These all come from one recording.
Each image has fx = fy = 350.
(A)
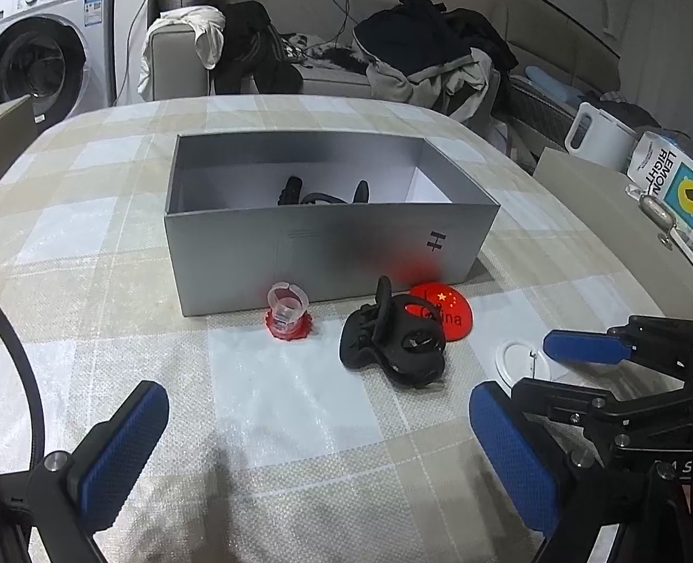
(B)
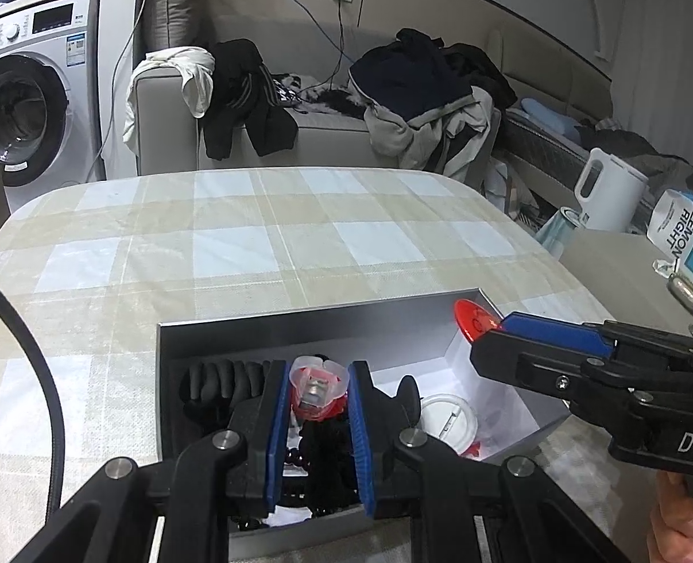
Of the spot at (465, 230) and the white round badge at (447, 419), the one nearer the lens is the white round badge at (447, 419).
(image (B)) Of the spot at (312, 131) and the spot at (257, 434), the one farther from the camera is the spot at (312, 131).
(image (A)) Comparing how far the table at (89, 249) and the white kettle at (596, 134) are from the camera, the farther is the white kettle.
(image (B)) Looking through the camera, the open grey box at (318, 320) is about 0.173 m away.
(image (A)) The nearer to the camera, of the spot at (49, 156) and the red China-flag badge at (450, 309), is the red China-flag badge at (450, 309).
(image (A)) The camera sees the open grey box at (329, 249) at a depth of 0.173 m.
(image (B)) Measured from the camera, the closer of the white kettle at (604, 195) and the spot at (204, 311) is the spot at (204, 311).
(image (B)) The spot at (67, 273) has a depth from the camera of 0.234 m.
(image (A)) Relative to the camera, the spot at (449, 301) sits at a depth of 0.209 m.
